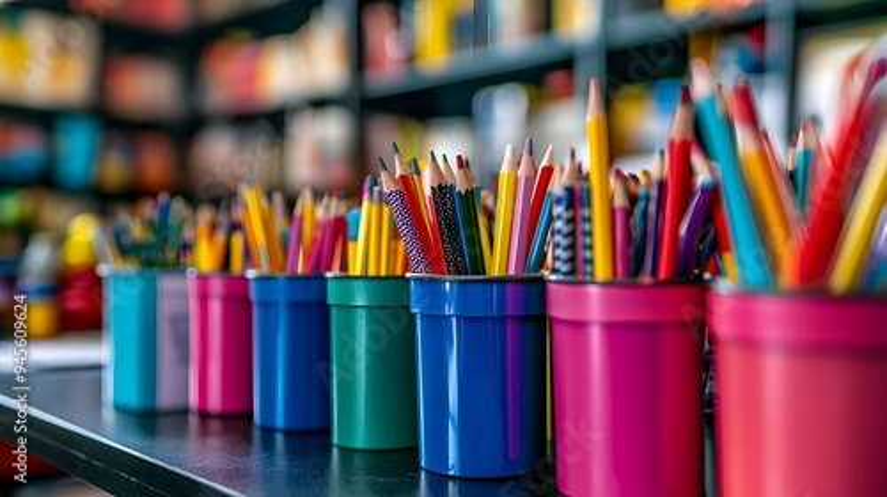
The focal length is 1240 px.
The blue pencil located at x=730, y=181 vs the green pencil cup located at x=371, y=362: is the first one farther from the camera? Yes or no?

No.

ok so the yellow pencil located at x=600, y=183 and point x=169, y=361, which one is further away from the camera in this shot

Point x=169, y=361.

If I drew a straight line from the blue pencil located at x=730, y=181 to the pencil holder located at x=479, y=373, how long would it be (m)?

0.172 metres.

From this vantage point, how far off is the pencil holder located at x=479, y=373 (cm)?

61.8 centimetres.

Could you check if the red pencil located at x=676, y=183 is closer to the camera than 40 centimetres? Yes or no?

No.

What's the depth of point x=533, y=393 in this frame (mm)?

626 millimetres.

